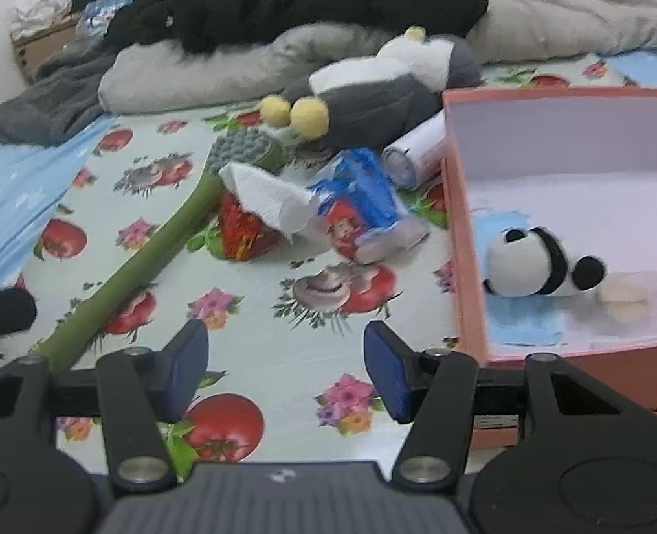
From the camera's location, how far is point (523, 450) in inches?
2.66

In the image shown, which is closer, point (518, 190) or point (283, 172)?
point (518, 190)

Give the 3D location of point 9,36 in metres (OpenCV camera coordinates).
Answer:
(-1.310, -0.929, 1.495)

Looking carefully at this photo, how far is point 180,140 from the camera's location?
72.1 cm

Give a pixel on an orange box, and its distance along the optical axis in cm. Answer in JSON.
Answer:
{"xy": [466, 231], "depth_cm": 35.2}

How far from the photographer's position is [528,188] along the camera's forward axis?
1.748ft

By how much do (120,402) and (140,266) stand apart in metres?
0.462

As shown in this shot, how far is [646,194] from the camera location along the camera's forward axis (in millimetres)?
488

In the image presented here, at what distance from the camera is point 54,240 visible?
0.554 meters

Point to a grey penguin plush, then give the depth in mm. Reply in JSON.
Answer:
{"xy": [382, 91], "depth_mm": 555}

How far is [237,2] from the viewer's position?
2.545 feet

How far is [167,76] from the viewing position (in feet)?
2.682

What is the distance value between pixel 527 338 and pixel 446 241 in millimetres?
150

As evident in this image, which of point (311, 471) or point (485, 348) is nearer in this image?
point (311, 471)

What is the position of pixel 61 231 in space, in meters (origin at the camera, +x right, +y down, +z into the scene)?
(-0.355, -0.042, 0.570)

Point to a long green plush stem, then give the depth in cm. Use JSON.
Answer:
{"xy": [149, 263], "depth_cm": 51.6}

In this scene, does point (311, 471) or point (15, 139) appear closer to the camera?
point (311, 471)

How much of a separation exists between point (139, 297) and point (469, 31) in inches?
25.81

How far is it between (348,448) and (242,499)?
0.316m

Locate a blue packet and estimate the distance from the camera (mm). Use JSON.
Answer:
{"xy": [366, 201], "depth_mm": 496}

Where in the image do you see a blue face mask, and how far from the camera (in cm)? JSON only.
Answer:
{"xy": [524, 325], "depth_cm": 39.9}

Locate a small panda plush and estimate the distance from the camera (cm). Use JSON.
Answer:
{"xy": [537, 266], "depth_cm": 37.7}

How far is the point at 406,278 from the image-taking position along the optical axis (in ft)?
1.554
